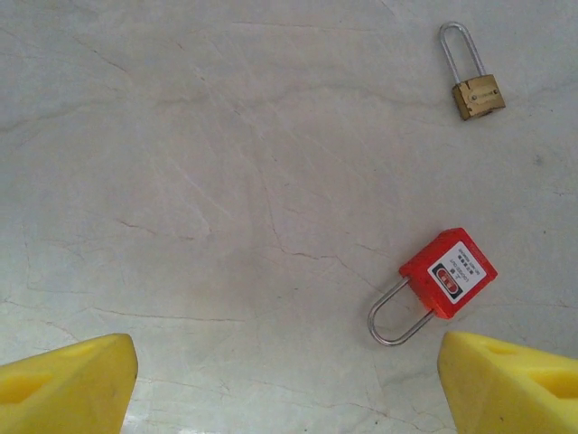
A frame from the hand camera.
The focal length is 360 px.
Question: Looking at the image, how far left or right of the fingertips is the brass padlock @ (478, 95)?
Answer: 5.3 inches to the right

Question: Estimate the straight-line distance from the gripper tips to the red padlock @ (449, 274).
Answer: 6.3 inches

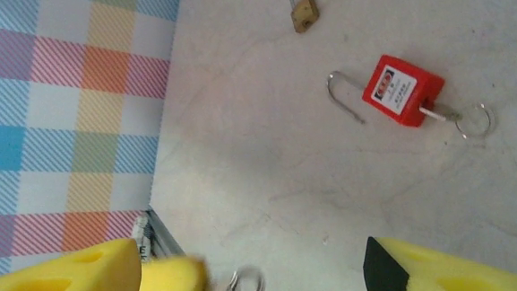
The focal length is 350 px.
Question: Looking at the image, how far left or right of the fingertips is the red padlock @ (401, 91)?
Answer: 4.2 inches to the right

